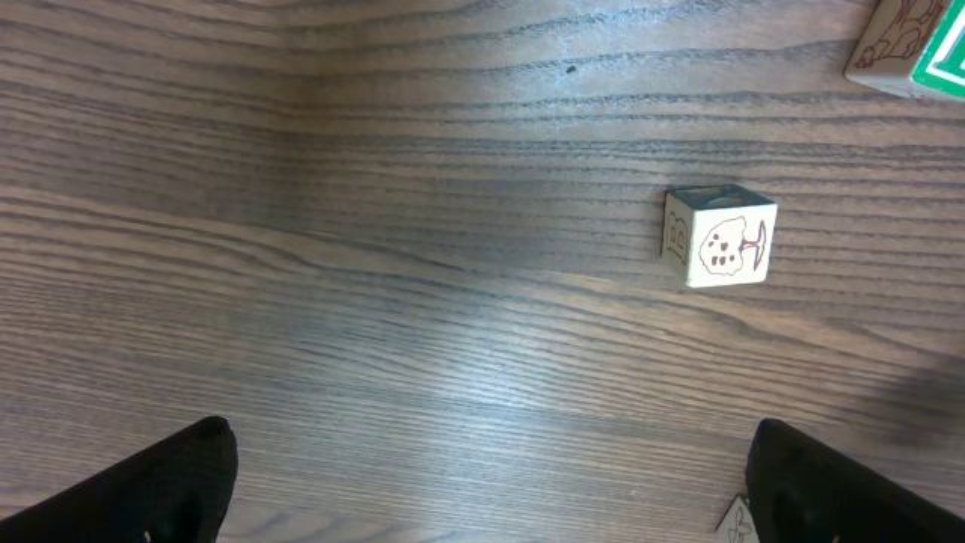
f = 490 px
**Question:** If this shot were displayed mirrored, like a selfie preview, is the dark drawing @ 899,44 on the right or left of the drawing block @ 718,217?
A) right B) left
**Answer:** B) left

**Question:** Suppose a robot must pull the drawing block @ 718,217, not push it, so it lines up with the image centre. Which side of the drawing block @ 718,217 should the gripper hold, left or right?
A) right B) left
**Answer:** B) left

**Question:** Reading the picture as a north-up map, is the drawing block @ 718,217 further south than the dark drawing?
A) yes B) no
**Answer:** A) yes

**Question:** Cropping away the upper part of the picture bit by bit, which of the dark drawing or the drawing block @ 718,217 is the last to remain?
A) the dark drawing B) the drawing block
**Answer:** B) the drawing block

